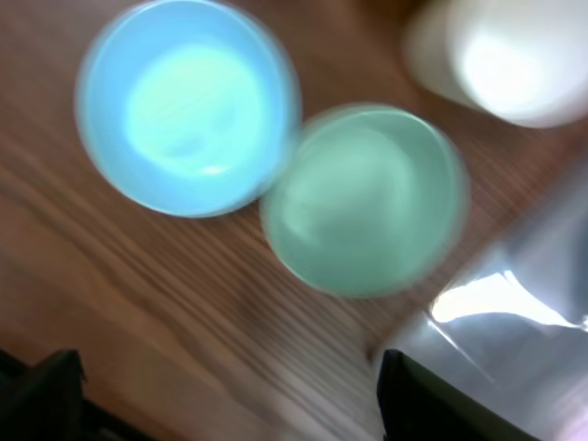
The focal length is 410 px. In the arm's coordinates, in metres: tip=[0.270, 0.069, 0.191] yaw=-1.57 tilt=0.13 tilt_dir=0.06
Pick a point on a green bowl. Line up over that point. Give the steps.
Green bowl: pixel (363, 204)
Where the gripper would land: (236, 196)
Error right in the picture ≈ 0.091 m
Error up in the picture ≈ -0.015 m
Picture right, in the arm's axes = (cos(yaw), sin(yaw)) = (cos(-1.57), sin(-1.57)) = (0.001, -1.000)
Picture up, in the arm's axes = (-sin(yaw), cos(yaw)) = (1.000, 0.001)
Move = error right × picture right + error up × picture up = 0.091 × (0.001, -1.000) + (-0.015) × (1.000, 0.001) = (-0.015, -0.091) m
Target = tip + move = (0.270, 0.069) + (-0.015, -0.091) = (0.255, -0.022) m
Distance to move = √((-0.015)² + (-0.091)²) = 0.092 m
Already lined up (within 0.02 m)? 0.092 ≥ 0.02, so no
